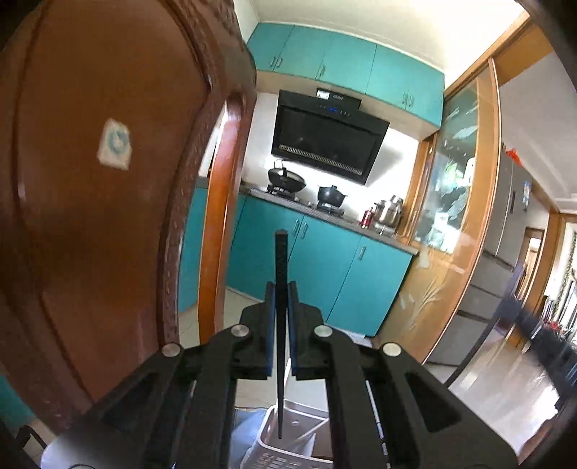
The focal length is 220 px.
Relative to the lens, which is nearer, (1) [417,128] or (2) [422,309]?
(2) [422,309]

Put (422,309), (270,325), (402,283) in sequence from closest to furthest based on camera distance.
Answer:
(270,325)
(422,309)
(402,283)

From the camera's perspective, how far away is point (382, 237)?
1398 millimetres

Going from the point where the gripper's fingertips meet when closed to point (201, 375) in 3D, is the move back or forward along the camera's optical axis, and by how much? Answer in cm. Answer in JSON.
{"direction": "back", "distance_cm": 7.8}

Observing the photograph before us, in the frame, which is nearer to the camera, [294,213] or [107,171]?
[107,171]

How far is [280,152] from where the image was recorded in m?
1.897

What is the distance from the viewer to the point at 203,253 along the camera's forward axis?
0.865 ft

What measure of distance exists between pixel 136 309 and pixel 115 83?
14.9 centimetres

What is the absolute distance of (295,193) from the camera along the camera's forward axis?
186.0 centimetres

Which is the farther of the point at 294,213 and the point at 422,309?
the point at 294,213

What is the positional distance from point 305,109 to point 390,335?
5.892 ft

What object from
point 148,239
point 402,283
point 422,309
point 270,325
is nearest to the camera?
point 270,325

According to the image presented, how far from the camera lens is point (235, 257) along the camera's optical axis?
1.592 metres

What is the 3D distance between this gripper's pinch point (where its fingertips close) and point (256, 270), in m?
1.477

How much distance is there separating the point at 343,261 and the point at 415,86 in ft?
5.139

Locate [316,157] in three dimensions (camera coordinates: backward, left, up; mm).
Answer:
(-1831, -322, 650)

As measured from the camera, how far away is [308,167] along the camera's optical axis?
6.290 feet

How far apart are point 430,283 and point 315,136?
1398mm

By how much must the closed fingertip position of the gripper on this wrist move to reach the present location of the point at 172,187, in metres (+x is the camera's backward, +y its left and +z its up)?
(-0.026, 0.082, 0.070)

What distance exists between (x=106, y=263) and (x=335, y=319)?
1.637 metres

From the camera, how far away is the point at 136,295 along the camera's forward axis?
0.131m

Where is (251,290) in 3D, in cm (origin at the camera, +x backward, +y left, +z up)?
(-160.9, 20.4, -43.2)

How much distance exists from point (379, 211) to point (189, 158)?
1.836 m

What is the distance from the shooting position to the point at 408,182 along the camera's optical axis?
5.873ft

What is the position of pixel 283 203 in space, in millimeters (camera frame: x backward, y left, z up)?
(-1484, -34, 196)

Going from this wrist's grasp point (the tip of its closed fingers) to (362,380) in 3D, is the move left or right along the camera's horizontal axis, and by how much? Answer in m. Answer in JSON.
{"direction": "right", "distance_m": 0.024}

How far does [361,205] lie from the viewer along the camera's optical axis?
187.6 cm
